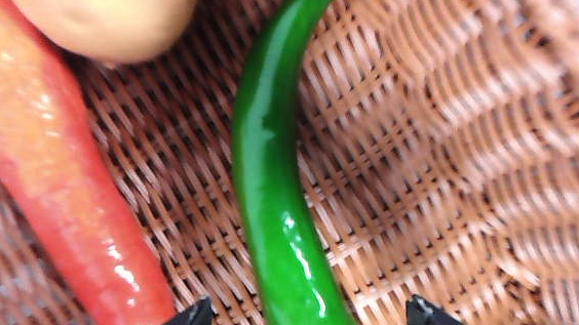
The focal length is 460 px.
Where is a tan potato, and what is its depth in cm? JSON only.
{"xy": [104, 7], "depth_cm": 12.2}
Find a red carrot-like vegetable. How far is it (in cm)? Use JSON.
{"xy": [62, 187], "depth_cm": 14.1}
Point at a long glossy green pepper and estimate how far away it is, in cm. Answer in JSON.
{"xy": [287, 247], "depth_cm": 14.7}
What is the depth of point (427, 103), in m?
0.170
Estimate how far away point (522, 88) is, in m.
0.137
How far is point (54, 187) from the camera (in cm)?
14.0
